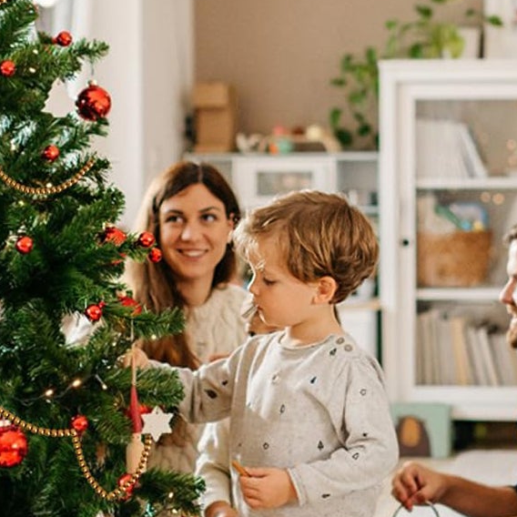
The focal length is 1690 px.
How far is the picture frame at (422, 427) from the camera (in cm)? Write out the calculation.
Endpoints: (395, 428), (453, 428)
Actual size ≈ 19.9 cm
Apparent size = 453 − 395 = 58 px
Depth = focal length × actual size ÷ apparent size = 1690 × 19.9 ÷ 58 = 579.8 cm
